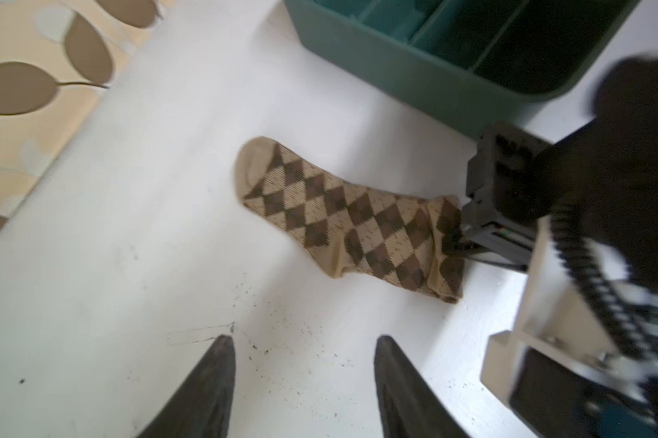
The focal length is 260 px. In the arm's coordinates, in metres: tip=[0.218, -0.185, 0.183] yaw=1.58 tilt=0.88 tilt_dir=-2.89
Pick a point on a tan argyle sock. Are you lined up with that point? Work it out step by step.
Tan argyle sock: pixel (365, 229)
Spot straight below the gripper: (353, 328)
Gap right in the picture ≈ 0.020 m
Gap up in the picture ≈ 0.086 m
Picture right, in the arm's axes = (cos(yaw), sin(yaw)) = (cos(1.58), sin(1.58)) = (-0.009, 1.000)
Picture up, in the arm's axes = (-sin(yaw), cos(yaw)) = (-1.000, -0.009)
Move = gap right × picture right + gap up × picture up = 0.020 × (-0.009, 1.000) + 0.086 × (-1.000, -0.009) = (-0.086, 0.019) m
Target = tip + move = (0.218, -0.185) + (-0.086, 0.019) = (0.132, -0.166) m
Distance to move = √((-0.086)² + 0.019²) = 0.088 m
Lined up (within 0.02 m)? 0.088 ≥ 0.02, so no
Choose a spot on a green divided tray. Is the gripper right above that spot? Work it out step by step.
Green divided tray: pixel (452, 19)
Spot straight below the gripper: (353, 328)
Gap right in the picture ≈ 0.132 m
Gap up in the picture ≈ 0.289 m
Picture right, in the arm's axes = (cos(yaw), sin(yaw)) = (cos(1.58), sin(1.58)) = (-0.009, 1.000)
Picture up, in the arm's axes = (-sin(yaw), cos(yaw)) = (-1.000, -0.009)
Move = gap right × picture right + gap up × picture up = 0.132 × (-0.009, 1.000) + 0.289 × (-1.000, -0.009) = (-0.290, 0.129) m
Target = tip + move = (0.218, -0.185) + (-0.290, 0.129) = (-0.072, -0.056) m
Distance to move = √((-0.290)² + 0.129²) = 0.317 m
Lined up (within 0.02 m)? 0.317 ≥ 0.02, so no
